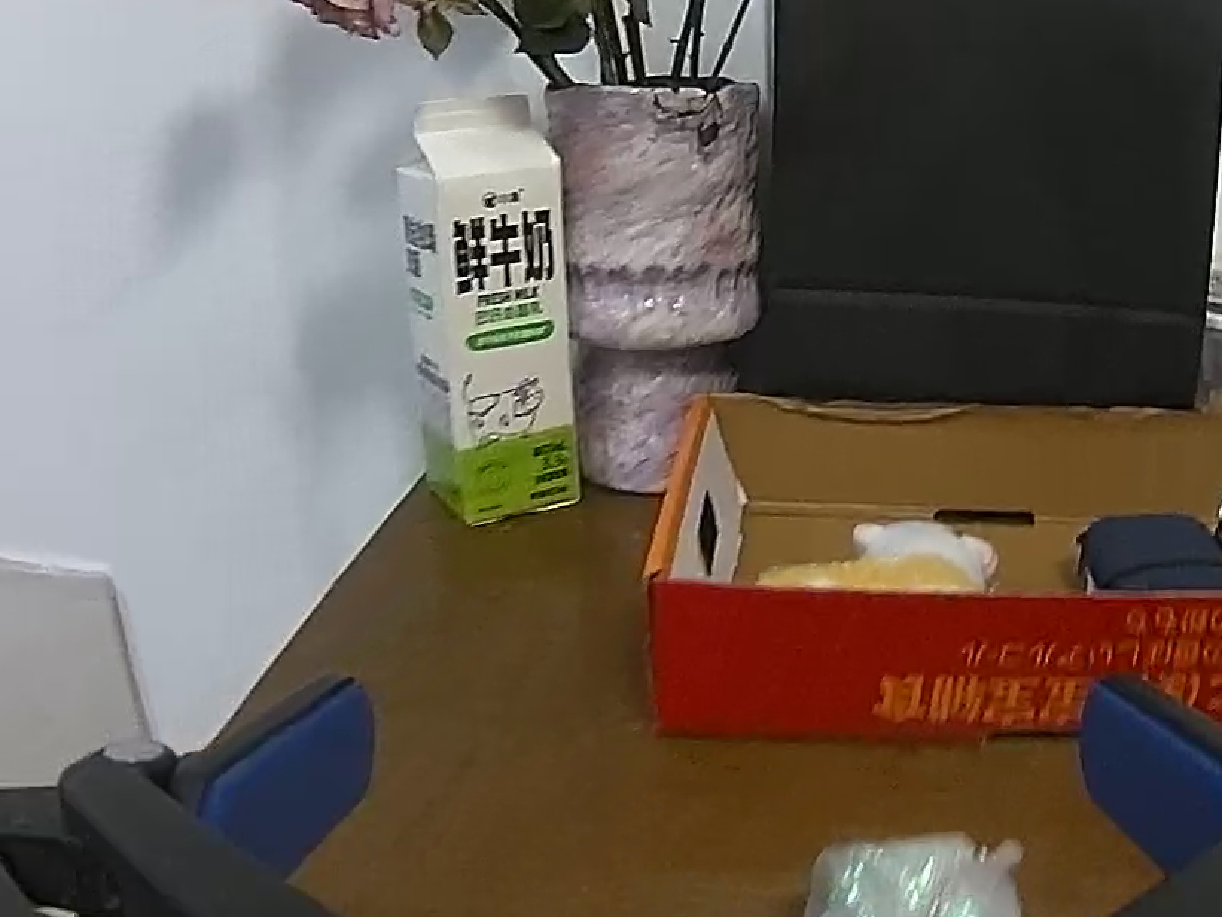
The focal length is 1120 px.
> Quick check: width of the milk carton at (481, 194)?
8.7 cm
> length the milk carton at (481, 194) please
23.2 cm
> What is the direct line distance between the cardboard box at (771, 483) and the milk carton at (481, 194)?
22.6 cm
